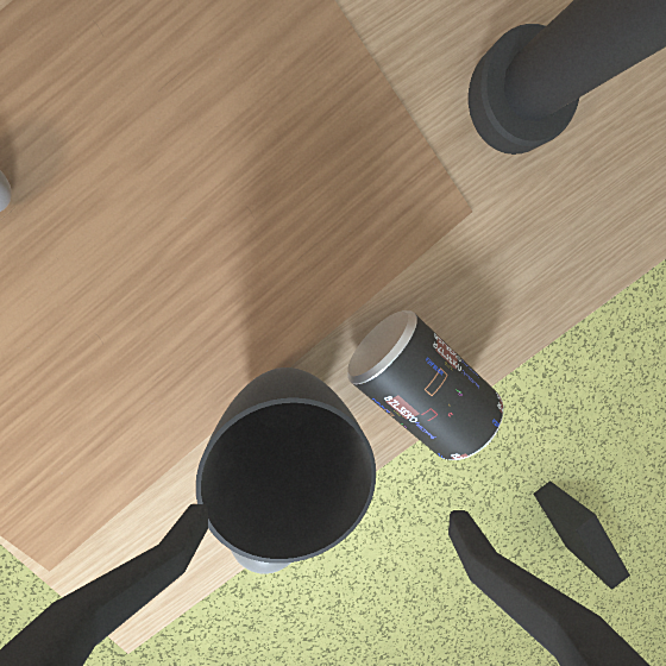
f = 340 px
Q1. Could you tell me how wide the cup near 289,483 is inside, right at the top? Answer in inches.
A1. approx. 3 inches

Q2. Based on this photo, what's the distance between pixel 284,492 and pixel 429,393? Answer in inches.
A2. approx. 5 inches

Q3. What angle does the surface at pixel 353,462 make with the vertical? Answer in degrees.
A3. approx. 3 deg

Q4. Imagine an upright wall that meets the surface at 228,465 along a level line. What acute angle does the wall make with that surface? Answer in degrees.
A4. approx. 6 deg

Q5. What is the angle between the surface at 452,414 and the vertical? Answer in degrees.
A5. approx. 84 deg

